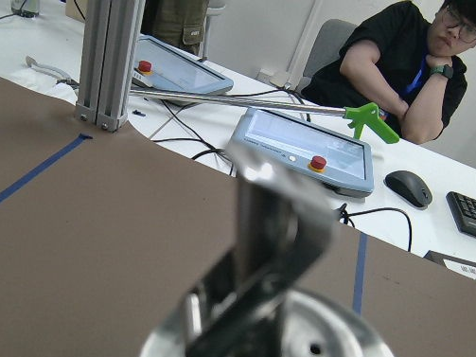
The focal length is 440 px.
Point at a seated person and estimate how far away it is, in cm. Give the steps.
Position in the image: (408, 66)
Opposite edges: (361, 23), (466, 82)
Size in pixels = sqrt((466 - 361)**2 + (82 - 23)**2) = 120 px
True size ~ 42.5 cm
Distance from the camera = focal length * true size / size in pixels = 440 * 42.5 / 120 = 155.8 cm
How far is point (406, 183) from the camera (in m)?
0.94
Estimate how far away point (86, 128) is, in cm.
60.0
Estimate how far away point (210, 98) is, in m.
0.94
